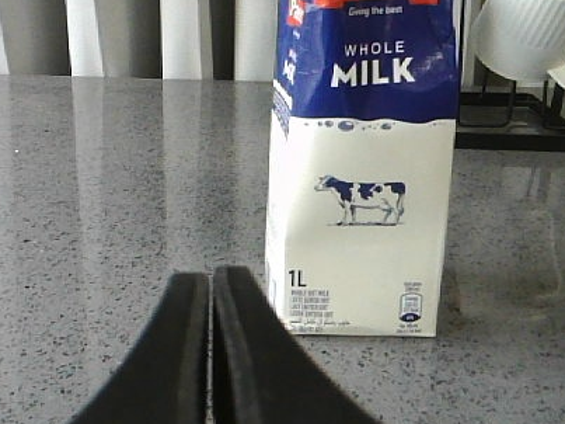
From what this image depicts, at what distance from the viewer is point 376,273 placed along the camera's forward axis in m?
0.311

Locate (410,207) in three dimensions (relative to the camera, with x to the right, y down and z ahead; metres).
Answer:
(0.054, -0.002, 0.298)

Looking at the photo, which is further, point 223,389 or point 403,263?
point 403,263

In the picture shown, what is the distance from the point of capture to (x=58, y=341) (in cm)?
31.6

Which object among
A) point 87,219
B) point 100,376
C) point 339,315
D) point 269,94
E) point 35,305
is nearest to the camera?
point 100,376

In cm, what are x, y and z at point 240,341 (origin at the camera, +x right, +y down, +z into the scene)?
(-0.5, 1.6, 8.9)

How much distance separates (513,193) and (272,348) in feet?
1.438

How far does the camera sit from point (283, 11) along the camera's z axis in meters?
0.305

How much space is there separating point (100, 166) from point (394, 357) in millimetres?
286

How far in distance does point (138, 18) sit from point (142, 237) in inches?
16.73

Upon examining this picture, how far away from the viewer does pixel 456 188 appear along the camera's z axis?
0.498 metres

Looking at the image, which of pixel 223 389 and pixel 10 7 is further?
pixel 10 7

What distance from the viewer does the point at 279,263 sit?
0.308m

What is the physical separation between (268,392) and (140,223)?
0.360 meters

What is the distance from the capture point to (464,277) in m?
0.385

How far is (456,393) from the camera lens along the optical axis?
29.9cm

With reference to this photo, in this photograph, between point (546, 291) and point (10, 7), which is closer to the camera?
point (546, 291)

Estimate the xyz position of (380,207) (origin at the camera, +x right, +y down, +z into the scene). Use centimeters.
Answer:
(4.1, -0.2, 29.6)

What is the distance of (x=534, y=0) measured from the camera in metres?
0.501

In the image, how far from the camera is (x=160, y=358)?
0.279 feet

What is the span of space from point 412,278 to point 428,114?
0.076 m

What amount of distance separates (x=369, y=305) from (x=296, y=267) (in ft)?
0.126

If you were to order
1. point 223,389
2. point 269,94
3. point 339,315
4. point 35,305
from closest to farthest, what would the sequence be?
point 223,389, point 339,315, point 35,305, point 269,94
